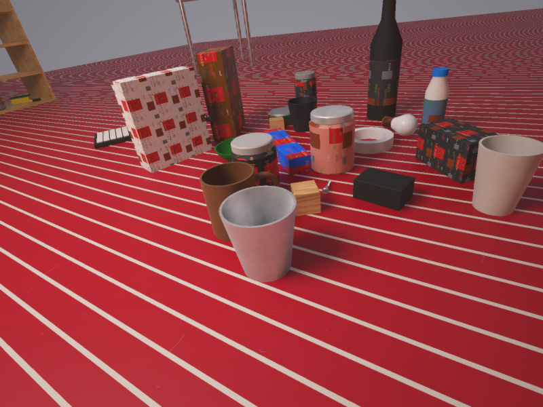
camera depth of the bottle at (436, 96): 0.634 meters
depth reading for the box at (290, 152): 0.613 meters
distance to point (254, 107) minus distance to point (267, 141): 0.615 meters
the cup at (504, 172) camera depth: 0.388 meters
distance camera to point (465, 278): 0.341 meters
